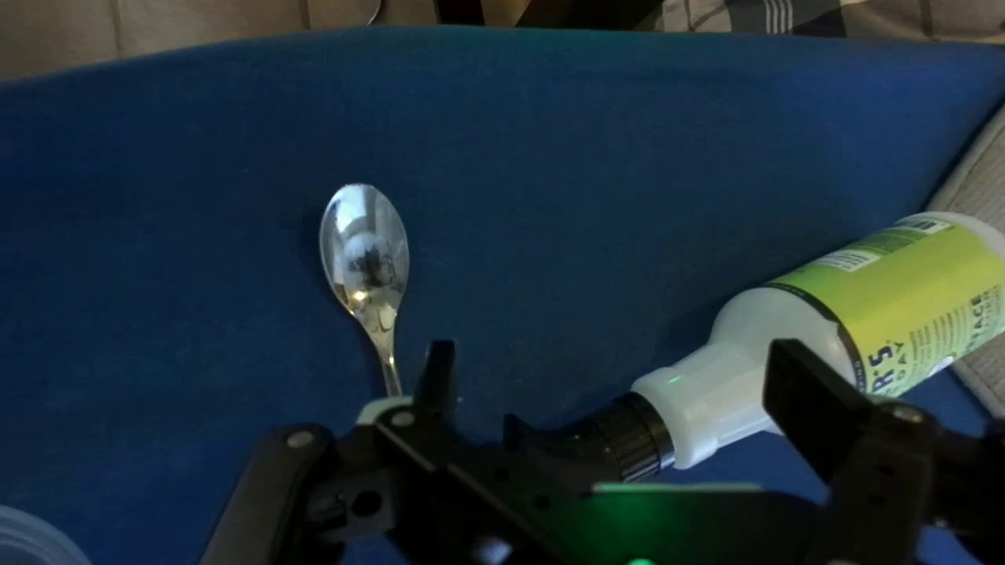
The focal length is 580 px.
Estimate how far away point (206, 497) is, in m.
0.21
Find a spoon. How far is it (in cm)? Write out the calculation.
Pixel: (364, 242)
Edges: (332, 289), (404, 289)
Span in pixels = 404 − 332 = 72 px
Physical span ≈ 2.7 cm
Depth = focal length × physical span / span in pixels = 580 × 2.7 / 72 = 21.8 cm
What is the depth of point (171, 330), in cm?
21.4
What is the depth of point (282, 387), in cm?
22.2
